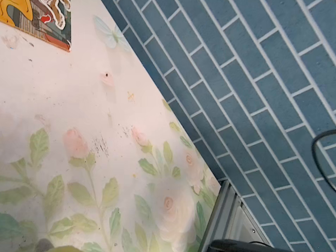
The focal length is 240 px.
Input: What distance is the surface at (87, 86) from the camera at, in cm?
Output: about 42.1 cm
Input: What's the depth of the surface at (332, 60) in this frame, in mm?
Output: about 522 mm
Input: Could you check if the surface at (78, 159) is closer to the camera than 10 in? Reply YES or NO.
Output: NO
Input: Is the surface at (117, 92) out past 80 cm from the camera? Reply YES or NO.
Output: NO
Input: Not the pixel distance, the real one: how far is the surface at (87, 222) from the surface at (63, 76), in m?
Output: about 0.230 m
